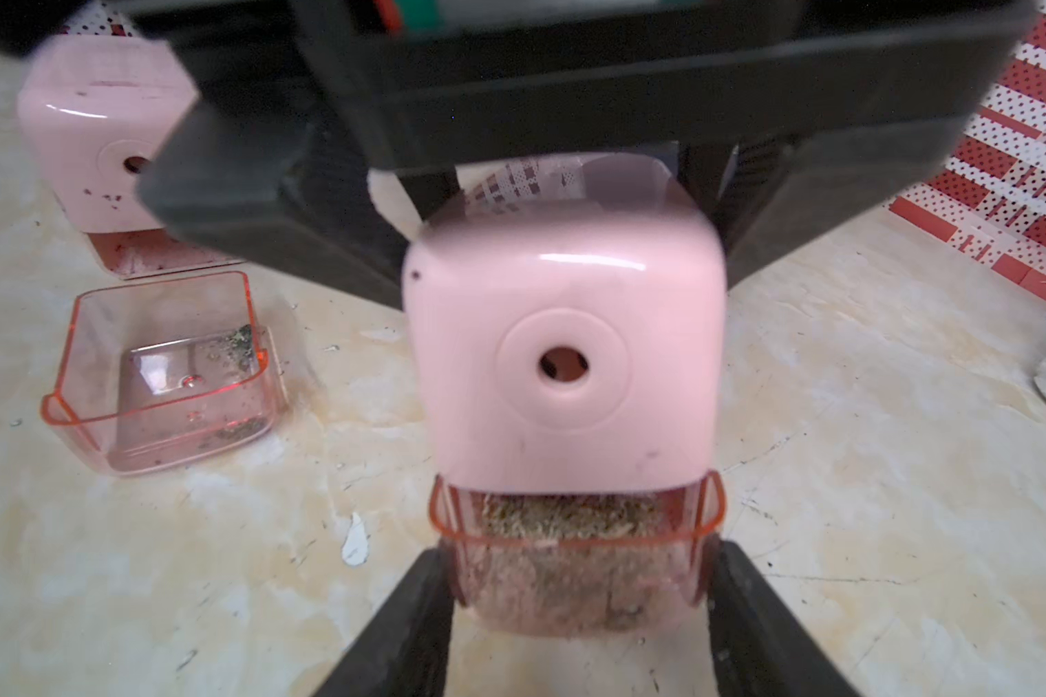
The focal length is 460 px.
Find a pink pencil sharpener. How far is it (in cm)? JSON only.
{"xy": [567, 270], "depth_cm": 6.7}
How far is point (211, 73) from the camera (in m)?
0.060
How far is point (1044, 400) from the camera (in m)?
0.319
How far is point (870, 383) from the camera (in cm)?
28.6
